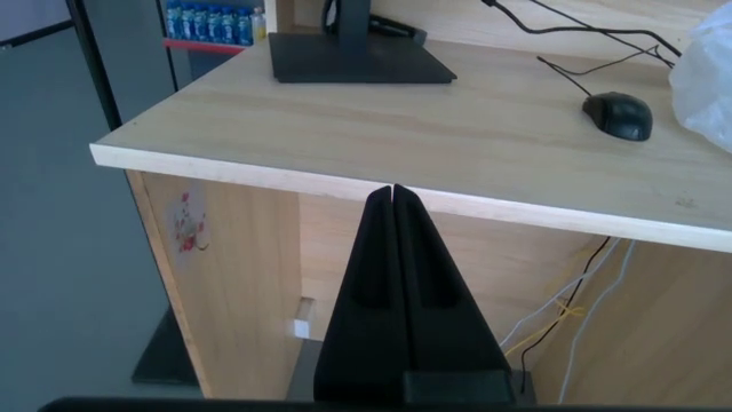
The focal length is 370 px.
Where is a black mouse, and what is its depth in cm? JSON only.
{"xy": [621, 115], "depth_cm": 37.1}
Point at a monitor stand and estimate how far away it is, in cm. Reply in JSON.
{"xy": [349, 57], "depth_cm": 46.7}
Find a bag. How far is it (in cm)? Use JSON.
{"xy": [700, 78], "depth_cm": 40.1}
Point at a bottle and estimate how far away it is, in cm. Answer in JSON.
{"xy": [243, 22], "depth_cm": 113.7}
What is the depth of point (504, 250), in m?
0.873
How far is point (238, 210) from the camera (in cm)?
48.9
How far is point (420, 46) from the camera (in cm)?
53.2
